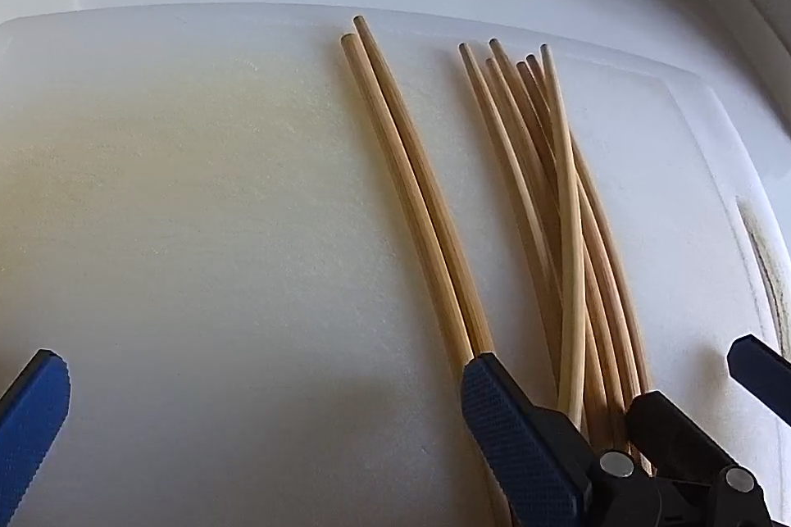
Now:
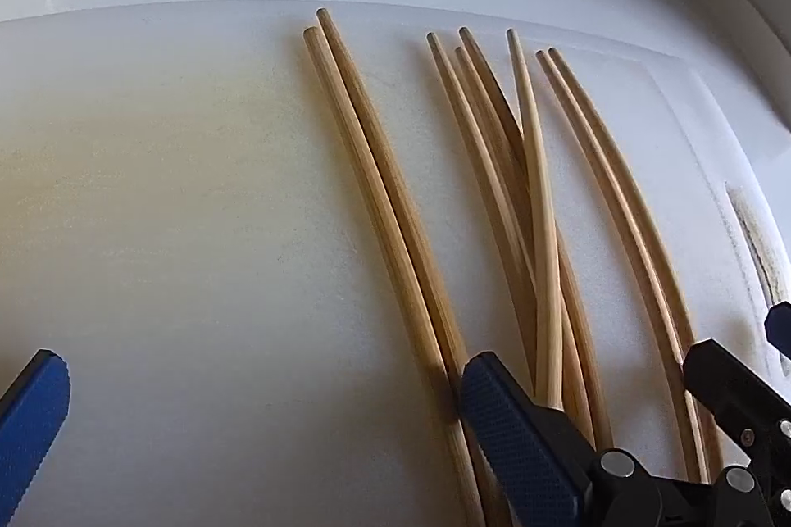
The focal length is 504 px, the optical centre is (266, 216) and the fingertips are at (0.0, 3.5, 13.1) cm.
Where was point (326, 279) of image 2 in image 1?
[366, 282]
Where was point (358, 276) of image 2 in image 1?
[397, 280]
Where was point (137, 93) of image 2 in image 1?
[176, 93]
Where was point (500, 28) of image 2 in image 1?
[530, 41]
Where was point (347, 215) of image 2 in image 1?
[386, 221]
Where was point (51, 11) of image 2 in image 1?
[83, 7]
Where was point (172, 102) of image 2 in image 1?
[212, 104]
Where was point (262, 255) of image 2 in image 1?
[304, 258]
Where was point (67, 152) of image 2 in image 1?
[107, 149]
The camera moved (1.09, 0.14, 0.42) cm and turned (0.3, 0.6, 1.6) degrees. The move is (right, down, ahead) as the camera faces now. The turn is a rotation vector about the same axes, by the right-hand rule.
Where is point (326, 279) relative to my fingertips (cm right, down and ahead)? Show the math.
Match in image 1: (366, 282)
Lens distortion: small
Without the rotation = (366, 282) rotated by (-0.3, -0.6, -1.6) degrees = (362, 282)
Shift in x = 362 - 326 = 36 px
Pixels from centre = 362 - 266 = 96 px
Depth = (focal length * move right - pixels from centre * move ahead) / shift = (504 * 1.09 - 96 * 0.42) / 36 = (549.36 - 40.32) / 36 = 509.04 / 36 = 14.1 cm
Right of the camera = (x - centre x) * depth / focal length = (326 - 266) * 14.1 / 504 = 1.7 cm
Down from the camera = (y - centre y) * depth / focal length = (279 - 216) * 14.1 / 504 = 1.8 cm
From the fingertips = (right, down, depth) - fingertips = (1.7, 1.8, 14.1) - (0.0, 3.5, 13.1) = (1.7, -1.7, 1.0) cm
Would closing now pinch that exact spot? maybe
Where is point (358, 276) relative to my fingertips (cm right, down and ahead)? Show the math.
Match in image 1: (397, 280)
Lens distortion: small
Without the rotation = (397, 280) rotated by (-0.3, -0.6, -1.6) degrees = (393, 279)
Shift in x = 393 - 358 = 35 px
Pixels from centre = 393 - 266 = 127 px
Depth = (focal length * move right - pixels from centre * move ahead) / shift = (504 * 1.09 - 127 * 0.42) / 35 = (549.36 - 53.34) / 35 = 496.02 / 35 = 14.2 cm
Right of the camera = (x - centre x) * depth / focal length = (358 - 266) * 14.2 / 504 = 2.6 cm
Down from the camera = (y - centre y) * depth / focal length = (276 - 216) * 14.2 / 504 = 1.7 cm
From the fingertips = (right, down, depth) - fingertips = (2.6, 1.7, 14.2) - (0.0, 3.5, 13.1) = (2.6, -1.8, 1.1) cm
Would closing now pinch that exact spot? no
